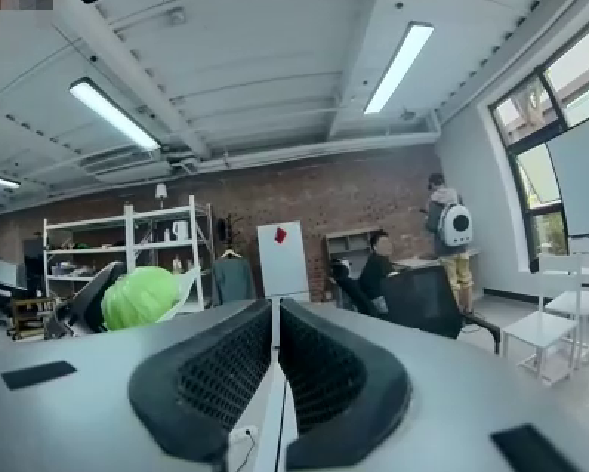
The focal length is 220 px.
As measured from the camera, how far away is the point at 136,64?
1217 mm

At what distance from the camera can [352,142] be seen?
291.9cm

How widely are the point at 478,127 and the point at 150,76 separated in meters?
3.963

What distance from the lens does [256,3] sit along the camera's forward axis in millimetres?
1000

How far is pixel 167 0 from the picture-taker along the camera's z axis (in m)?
0.802

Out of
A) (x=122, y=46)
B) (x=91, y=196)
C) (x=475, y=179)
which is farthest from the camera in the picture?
(x=91, y=196)

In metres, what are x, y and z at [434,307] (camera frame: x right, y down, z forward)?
(0.879, 0.472, 1.324)

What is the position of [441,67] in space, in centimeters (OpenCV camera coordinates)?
(174.5, -181.0, 186.5)

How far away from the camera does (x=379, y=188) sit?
3329 mm

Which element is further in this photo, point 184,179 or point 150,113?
point 184,179

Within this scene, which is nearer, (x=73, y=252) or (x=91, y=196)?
(x=73, y=252)

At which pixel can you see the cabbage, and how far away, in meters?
(141, 296), 0.215 meters

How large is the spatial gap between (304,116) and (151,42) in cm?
200.4

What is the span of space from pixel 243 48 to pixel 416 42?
1363 mm

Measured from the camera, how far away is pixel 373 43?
1503 mm

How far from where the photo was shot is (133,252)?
8.474ft

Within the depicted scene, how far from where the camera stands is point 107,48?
86.6 centimetres

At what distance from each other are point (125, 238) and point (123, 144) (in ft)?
5.208
